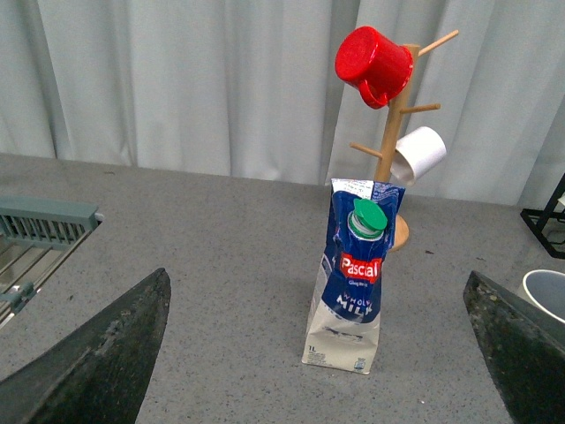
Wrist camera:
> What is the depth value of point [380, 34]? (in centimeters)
40.1cm
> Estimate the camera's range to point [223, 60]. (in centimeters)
61.9cm
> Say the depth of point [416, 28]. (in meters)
0.558m
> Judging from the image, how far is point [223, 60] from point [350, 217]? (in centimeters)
45.6cm
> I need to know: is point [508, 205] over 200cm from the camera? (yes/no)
No
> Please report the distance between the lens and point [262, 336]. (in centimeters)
41.3cm
